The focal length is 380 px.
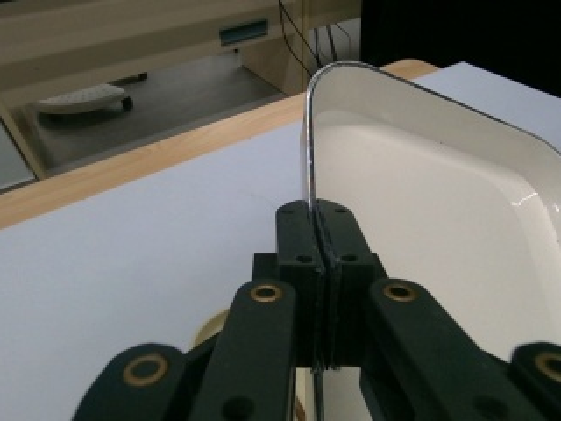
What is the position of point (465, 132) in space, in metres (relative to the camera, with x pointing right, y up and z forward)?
(0.101, 0.043, 0.210)

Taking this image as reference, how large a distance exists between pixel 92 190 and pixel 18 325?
7.46 inches

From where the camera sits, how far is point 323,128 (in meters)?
0.197

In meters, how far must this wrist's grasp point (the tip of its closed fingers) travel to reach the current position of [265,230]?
0.238

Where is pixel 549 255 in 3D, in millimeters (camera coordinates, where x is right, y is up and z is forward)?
(137, -23, 195)

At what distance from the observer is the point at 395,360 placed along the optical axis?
6.1 centimetres

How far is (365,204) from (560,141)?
0.395 meters

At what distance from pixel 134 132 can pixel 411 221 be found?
163.3 centimetres

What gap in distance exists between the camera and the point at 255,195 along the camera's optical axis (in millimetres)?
386

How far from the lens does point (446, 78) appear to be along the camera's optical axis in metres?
0.576

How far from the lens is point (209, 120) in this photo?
167.7 cm

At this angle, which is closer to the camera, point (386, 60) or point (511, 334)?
point (511, 334)

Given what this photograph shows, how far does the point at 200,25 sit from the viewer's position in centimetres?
135.1

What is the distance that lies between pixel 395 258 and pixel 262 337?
0.401 ft

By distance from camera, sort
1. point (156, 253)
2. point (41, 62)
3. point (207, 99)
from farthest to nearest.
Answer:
1. point (207, 99)
2. point (41, 62)
3. point (156, 253)

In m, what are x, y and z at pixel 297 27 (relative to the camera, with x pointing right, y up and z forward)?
(0.068, 0.755, 1.558)

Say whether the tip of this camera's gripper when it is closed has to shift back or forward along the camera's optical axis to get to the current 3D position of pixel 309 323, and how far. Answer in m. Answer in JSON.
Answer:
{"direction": "back", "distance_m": 0.033}

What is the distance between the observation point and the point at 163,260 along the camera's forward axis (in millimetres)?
325

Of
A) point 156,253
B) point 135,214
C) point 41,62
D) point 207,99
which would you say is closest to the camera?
point 156,253

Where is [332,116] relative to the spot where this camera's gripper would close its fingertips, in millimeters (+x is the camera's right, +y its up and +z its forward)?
(19, 56, 87)

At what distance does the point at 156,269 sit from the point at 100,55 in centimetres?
117.7

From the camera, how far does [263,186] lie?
39.5cm

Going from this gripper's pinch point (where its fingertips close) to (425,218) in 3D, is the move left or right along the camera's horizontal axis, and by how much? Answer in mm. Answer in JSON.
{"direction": "right", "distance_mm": 62}

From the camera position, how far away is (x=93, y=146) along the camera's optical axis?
5.100 ft

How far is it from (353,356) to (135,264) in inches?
11.01

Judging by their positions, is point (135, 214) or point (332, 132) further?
point (135, 214)

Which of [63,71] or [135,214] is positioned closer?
[135,214]
